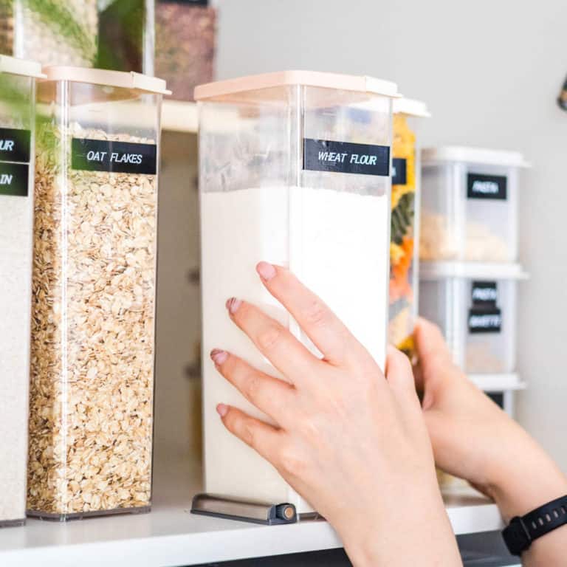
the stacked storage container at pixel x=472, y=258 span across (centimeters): 8.1
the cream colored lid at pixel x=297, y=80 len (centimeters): 12.8
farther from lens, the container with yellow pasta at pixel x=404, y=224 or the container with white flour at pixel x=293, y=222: container with yellow pasta
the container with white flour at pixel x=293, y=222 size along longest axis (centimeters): 27.6
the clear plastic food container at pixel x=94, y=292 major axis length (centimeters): 27.9
